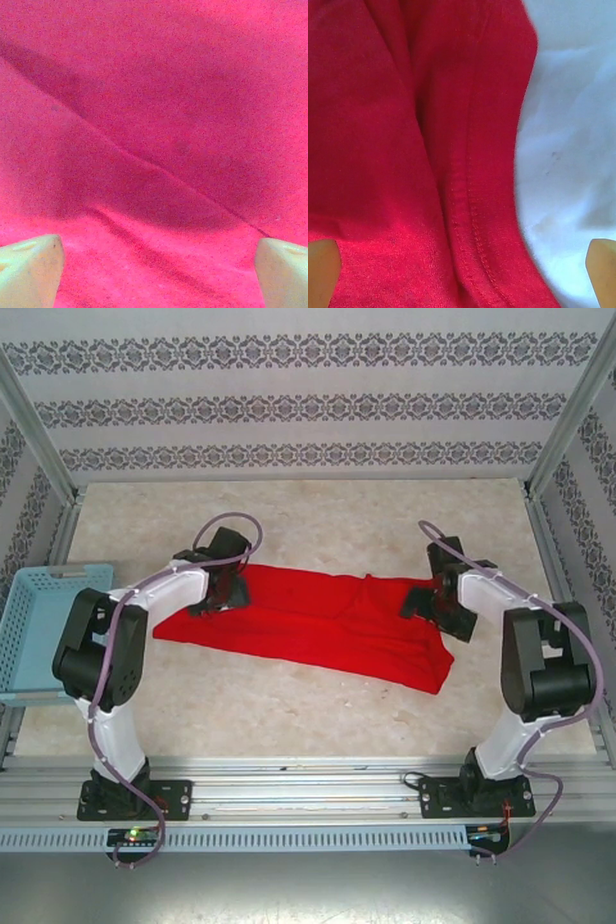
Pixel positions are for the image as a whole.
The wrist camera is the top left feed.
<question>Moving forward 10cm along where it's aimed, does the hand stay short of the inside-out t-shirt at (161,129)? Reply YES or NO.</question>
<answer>NO.</answer>
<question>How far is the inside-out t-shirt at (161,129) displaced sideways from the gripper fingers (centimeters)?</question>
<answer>right: 0.1</answer>
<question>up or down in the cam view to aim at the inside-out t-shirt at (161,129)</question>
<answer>up</answer>
